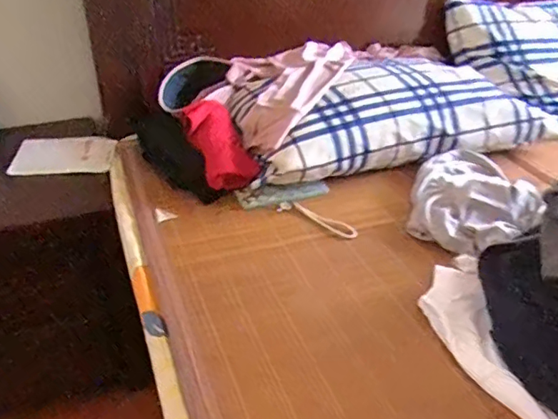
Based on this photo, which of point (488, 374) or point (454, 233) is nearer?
point (488, 374)

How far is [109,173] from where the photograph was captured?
1002 mm

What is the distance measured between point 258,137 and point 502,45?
2.058ft

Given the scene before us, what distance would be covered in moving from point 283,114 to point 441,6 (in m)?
0.603

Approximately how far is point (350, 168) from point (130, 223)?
0.392 meters

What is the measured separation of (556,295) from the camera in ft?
2.042

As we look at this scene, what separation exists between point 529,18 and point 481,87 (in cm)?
35.0

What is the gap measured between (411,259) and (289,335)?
0.805 feet

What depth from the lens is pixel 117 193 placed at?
0.950 metres

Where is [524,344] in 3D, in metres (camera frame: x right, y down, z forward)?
(0.276, 0.152, 0.613)

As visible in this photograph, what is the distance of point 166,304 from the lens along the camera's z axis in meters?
0.711

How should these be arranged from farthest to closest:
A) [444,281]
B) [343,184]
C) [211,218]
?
[343,184] > [211,218] > [444,281]

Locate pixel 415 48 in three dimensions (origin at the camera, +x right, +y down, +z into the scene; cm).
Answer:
(32.1, -37.9, 127.2)

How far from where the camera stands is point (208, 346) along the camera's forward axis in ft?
2.129

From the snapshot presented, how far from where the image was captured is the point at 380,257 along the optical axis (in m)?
0.810

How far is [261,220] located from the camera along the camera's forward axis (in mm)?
878

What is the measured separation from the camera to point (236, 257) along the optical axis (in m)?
0.805

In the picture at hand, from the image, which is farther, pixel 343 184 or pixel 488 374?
pixel 343 184

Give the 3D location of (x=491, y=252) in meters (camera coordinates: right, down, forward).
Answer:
(0.287, 0.057, 0.733)

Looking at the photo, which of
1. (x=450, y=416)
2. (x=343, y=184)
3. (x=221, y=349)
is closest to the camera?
(x=450, y=416)

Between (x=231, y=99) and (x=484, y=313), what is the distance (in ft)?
2.112

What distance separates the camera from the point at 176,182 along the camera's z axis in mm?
957

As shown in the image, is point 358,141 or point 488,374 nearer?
point 488,374
